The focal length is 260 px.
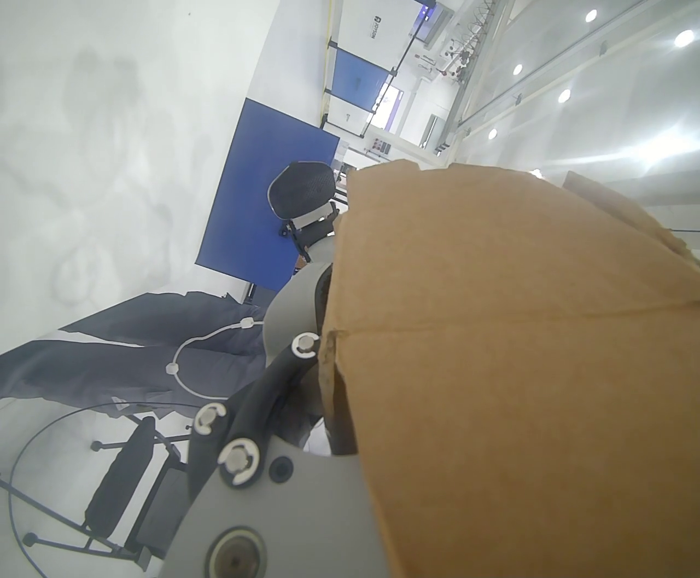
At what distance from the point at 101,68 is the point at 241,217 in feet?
1.39

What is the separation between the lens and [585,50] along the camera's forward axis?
11.010 ft

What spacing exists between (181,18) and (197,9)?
0.03m

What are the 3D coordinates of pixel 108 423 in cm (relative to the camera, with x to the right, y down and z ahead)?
(-140.3, 81.2, 149.0)

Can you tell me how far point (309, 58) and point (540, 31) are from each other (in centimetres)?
397.6

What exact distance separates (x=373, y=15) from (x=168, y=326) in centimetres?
429.8

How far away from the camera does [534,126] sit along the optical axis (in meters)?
4.62

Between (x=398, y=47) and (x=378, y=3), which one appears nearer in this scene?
(x=378, y=3)

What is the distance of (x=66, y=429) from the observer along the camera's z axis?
1.18 meters

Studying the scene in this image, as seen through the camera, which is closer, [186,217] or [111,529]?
[186,217]

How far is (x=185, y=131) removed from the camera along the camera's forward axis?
33.4 cm

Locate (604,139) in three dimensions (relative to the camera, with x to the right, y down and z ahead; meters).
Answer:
(4.050, -2.287, 3.643)

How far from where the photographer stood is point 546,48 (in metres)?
3.86

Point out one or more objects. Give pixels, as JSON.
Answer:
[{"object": "carton", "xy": [493, 357]}]

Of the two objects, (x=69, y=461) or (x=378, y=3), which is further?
(x=378, y=3)

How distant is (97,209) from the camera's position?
23.9 centimetres

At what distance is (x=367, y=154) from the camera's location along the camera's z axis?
6057 millimetres

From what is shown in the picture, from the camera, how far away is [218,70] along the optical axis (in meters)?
0.35
